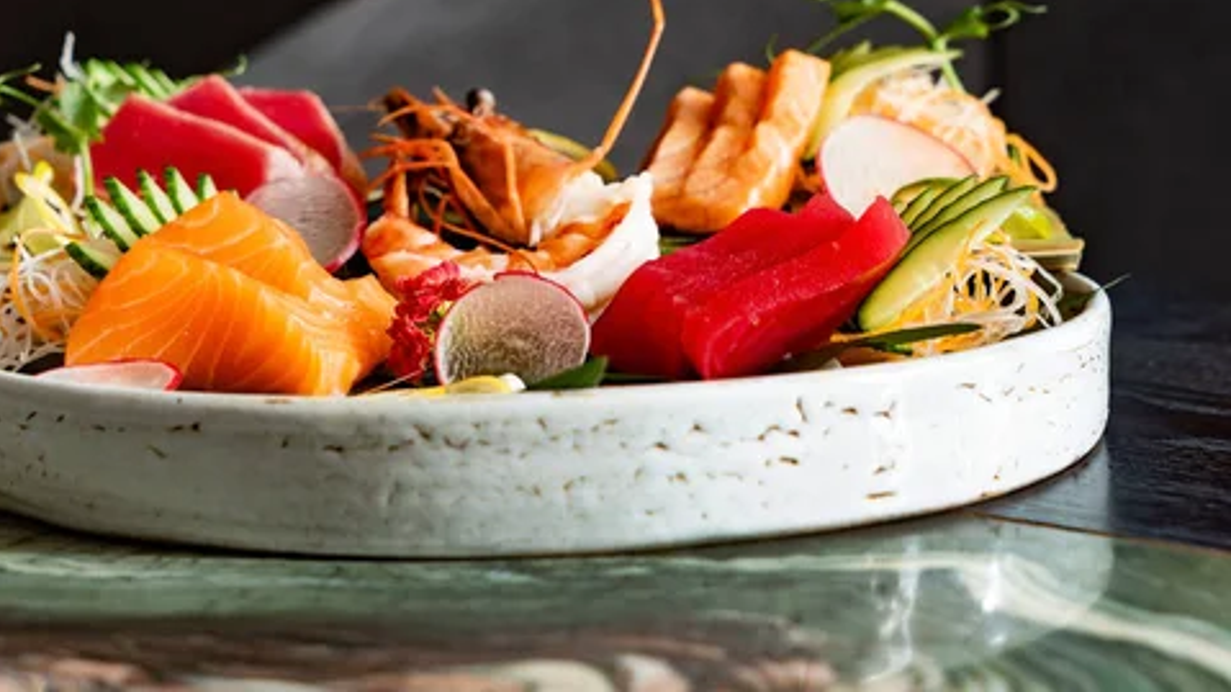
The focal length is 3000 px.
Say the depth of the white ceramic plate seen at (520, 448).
Approx. 650 millimetres

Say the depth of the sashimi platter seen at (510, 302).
Approx. 706 millimetres

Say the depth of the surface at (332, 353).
Approx. 700 millimetres

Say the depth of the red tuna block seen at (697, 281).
Approx. 712 millimetres

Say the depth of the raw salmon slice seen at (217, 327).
Approx. 700 millimetres

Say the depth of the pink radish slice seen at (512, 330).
Approx. 704 millimetres

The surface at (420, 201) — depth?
Approx. 851 millimetres

